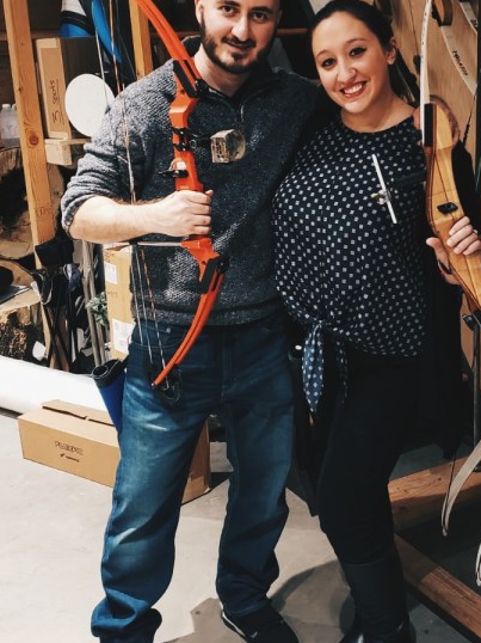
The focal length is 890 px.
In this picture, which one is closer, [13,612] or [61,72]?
[13,612]

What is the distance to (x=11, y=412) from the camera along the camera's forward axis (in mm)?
3717

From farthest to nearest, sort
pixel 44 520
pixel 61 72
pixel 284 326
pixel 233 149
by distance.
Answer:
pixel 61 72
pixel 44 520
pixel 284 326
pixel 233 149

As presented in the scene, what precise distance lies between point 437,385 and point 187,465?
22.8 inches

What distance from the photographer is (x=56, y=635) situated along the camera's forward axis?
2.25 meters

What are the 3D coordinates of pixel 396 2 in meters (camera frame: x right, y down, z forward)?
(0.56, -1.15, 3.13)

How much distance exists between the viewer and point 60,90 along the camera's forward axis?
11.4ft

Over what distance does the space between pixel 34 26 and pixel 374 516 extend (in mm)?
3681

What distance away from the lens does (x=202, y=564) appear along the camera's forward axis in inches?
98.9

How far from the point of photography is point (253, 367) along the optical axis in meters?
1.92

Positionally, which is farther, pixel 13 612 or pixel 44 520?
pixel 44 520

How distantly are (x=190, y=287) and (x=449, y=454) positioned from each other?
839mm

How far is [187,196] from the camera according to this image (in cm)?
156

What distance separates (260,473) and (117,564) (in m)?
0.37

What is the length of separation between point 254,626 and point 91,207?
107 cm

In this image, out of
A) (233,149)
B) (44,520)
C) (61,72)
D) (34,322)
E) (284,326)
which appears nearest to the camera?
(233,149)

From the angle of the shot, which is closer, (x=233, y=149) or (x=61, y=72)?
(x=233, y=149)

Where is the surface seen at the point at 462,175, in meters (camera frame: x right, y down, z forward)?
(0.40, -0.27, 1.59)

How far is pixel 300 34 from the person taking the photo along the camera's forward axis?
393 cm

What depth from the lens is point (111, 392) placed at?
216cm

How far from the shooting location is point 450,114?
61.0 inches

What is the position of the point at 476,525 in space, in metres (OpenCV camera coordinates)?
(0.70, 0.60, 2.63)

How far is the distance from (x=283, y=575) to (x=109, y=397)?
0.72 m
